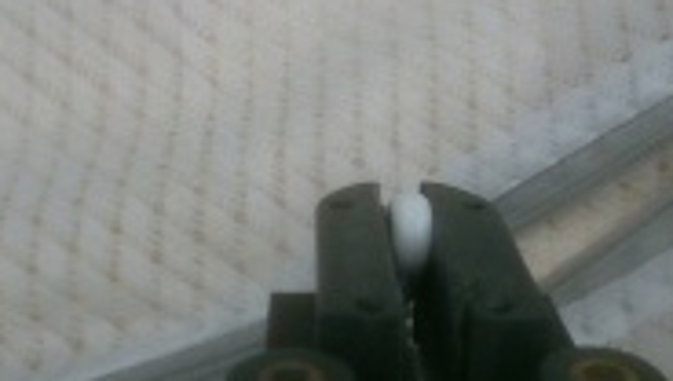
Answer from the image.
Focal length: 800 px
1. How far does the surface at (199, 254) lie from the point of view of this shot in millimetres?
126 mm.
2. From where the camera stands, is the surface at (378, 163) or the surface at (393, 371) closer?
The surface at (393, 371).
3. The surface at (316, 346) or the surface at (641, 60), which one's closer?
The surface at (316, 346).
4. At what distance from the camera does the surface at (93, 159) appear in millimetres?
132 mm.
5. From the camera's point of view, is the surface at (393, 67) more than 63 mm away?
Yes.
